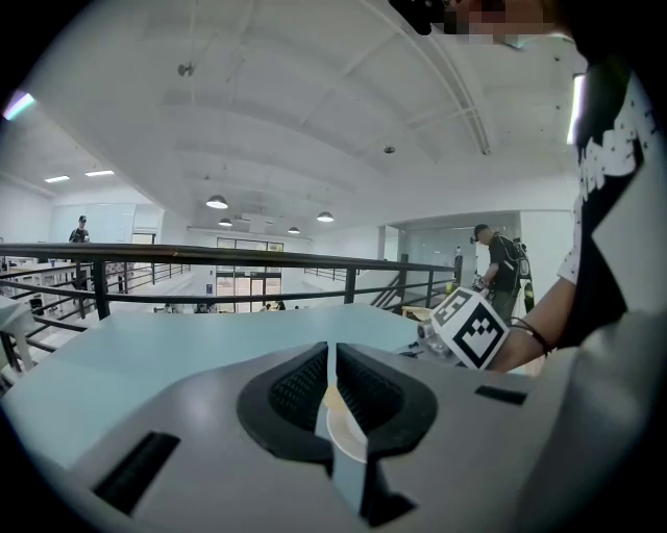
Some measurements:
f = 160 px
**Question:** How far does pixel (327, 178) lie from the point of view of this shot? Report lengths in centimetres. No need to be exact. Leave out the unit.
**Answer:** 470

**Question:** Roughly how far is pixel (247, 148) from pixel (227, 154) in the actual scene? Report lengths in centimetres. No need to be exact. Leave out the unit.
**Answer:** 54

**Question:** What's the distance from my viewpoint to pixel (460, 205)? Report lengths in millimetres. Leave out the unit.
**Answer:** 2764

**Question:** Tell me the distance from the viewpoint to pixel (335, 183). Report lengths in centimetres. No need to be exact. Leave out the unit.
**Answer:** 486

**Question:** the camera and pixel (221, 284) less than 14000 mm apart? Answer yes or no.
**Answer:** Yes.

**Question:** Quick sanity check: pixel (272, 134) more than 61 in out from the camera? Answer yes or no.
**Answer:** Yes.

